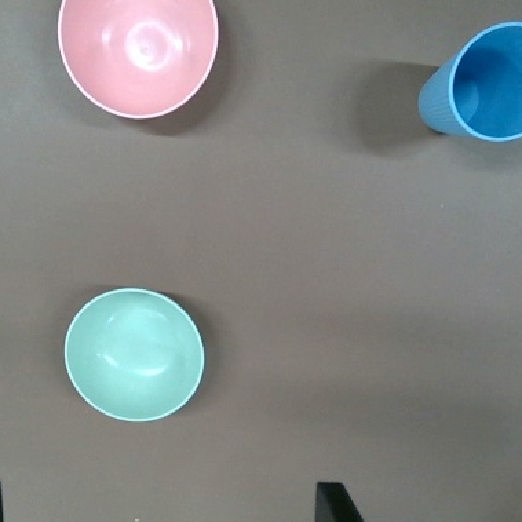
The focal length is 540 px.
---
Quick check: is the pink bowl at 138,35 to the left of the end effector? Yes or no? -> yes
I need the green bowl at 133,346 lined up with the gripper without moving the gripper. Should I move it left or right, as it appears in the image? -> right
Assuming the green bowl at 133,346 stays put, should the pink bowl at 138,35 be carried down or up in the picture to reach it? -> down
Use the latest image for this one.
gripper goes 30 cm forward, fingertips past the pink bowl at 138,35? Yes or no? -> no
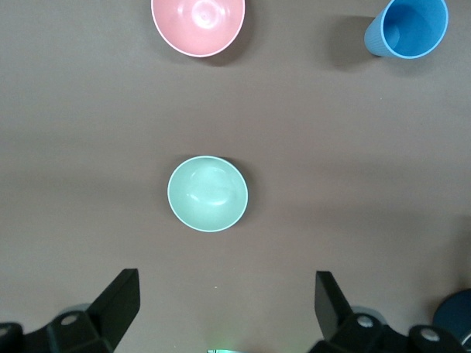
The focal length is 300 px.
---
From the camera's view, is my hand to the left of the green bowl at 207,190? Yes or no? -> no
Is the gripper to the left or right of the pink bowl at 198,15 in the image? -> right
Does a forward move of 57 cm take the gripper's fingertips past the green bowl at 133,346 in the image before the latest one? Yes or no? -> yes
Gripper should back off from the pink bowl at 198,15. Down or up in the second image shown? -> down
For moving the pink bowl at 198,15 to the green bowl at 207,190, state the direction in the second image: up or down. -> down
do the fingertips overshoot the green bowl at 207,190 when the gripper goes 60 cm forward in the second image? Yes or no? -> yes
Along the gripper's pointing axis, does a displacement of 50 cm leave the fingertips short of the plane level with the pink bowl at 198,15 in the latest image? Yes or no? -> no
